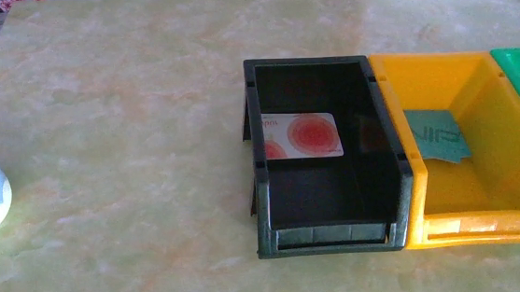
With the black bin at 324,234 as the goal, is the required motion of the orange bin at 469,226 to the left or to the right in the image?
Left.
Is the black bin at 324,234 more than 4.9 cm wide from edge to edge? (yes/no)
Yes.
Imagine someone sliding the black bin at 324,234 over to the grey-green card. Right or left, in the image?
Right.
